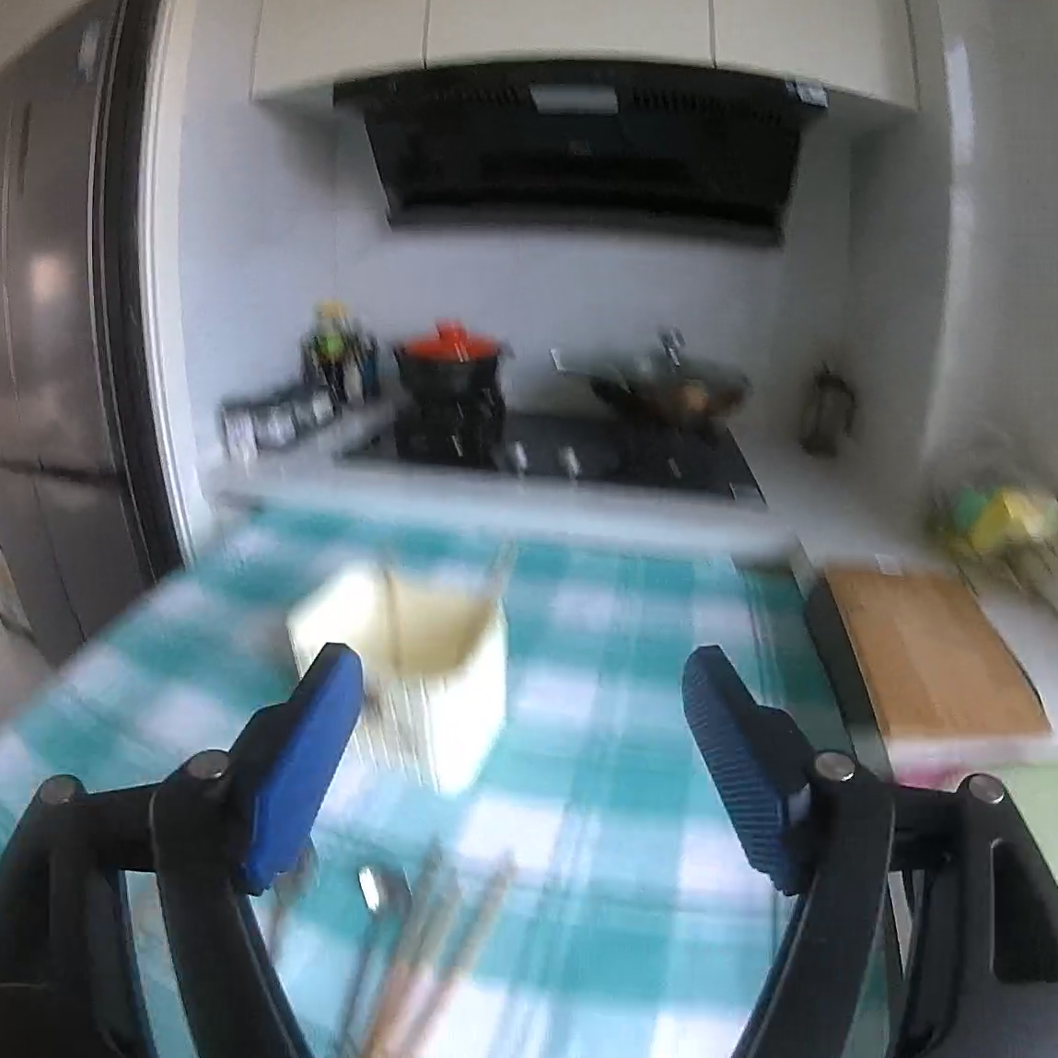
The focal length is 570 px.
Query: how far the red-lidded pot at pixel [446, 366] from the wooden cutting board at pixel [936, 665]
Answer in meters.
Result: 0.918m
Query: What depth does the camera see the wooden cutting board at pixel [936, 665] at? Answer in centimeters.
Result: 45.8cm
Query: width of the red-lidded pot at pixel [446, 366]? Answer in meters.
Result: 0.201m
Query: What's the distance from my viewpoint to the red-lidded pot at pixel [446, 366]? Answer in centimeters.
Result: 103.4cm
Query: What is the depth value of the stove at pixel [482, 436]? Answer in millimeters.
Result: 1113mm
